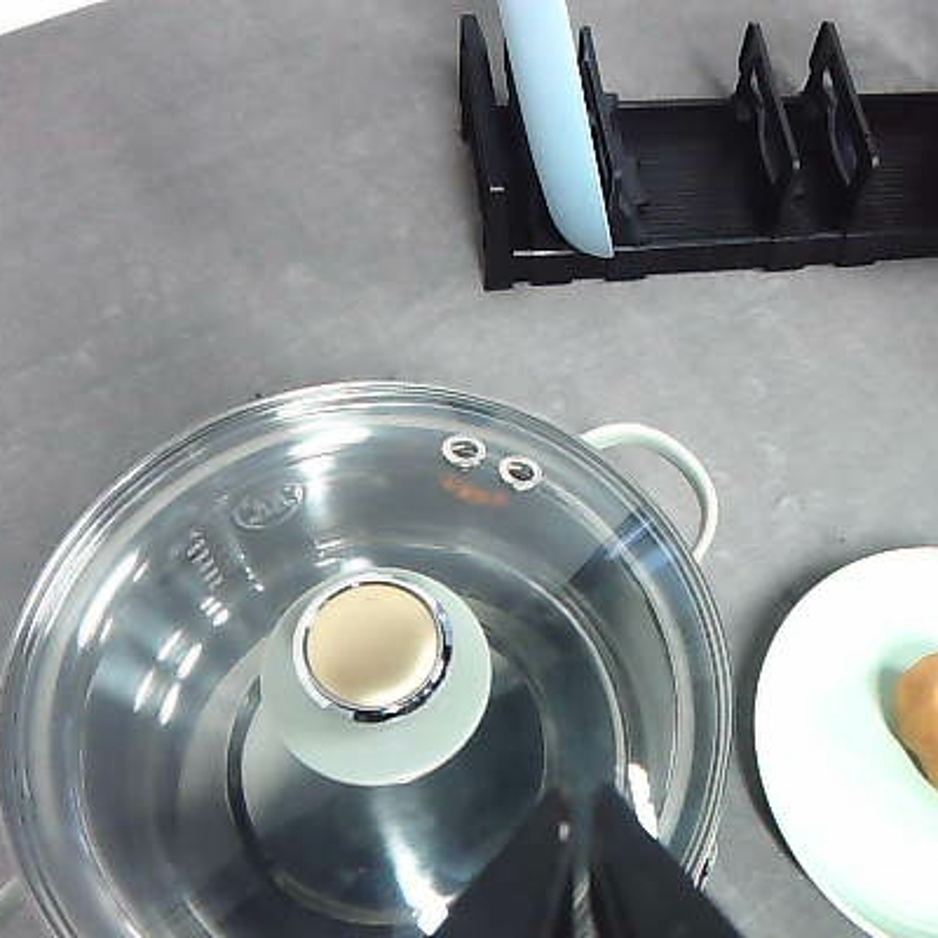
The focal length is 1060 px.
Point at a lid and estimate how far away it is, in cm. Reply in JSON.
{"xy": [369, 615], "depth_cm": 31.8}
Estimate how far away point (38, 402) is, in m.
0.547
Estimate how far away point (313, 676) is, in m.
0.310
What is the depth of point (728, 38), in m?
0.708
